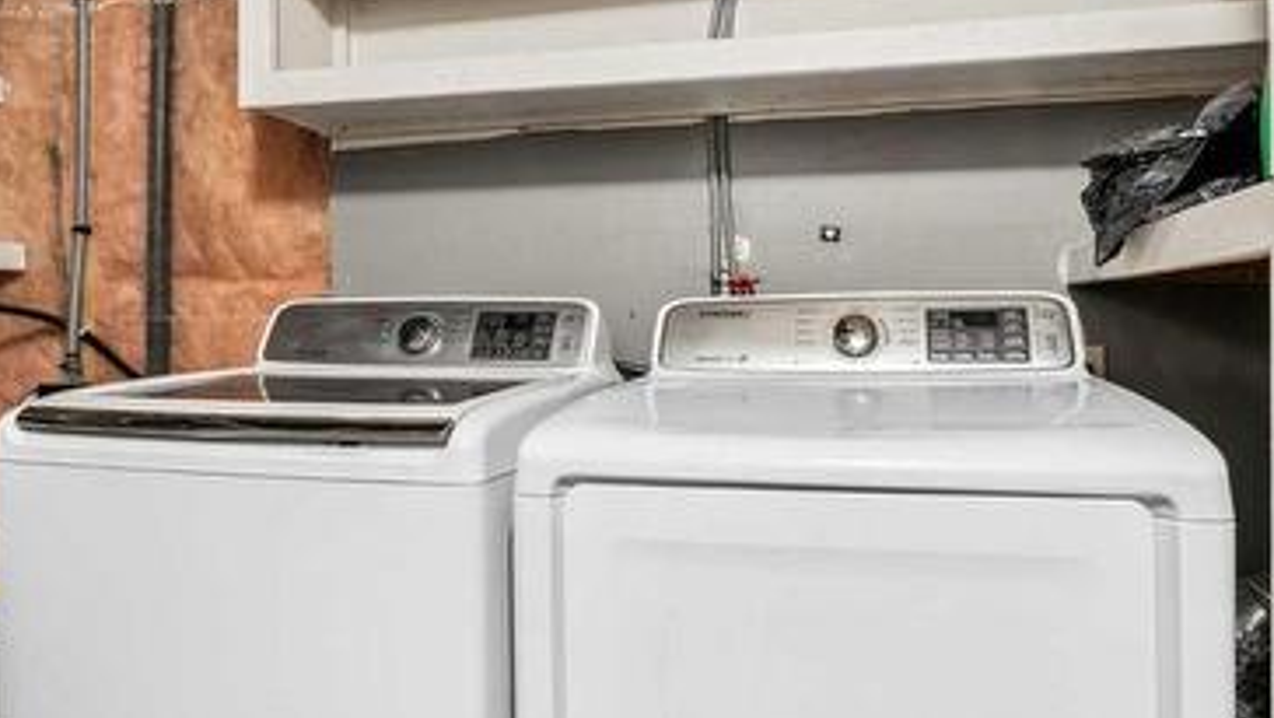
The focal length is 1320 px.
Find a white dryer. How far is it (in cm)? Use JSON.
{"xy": [873, 653], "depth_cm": 124.7}
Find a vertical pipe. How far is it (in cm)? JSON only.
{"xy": [82, 141], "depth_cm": 247.0}
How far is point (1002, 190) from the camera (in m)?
2.037
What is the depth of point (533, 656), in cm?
132.8
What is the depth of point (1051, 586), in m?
1.207
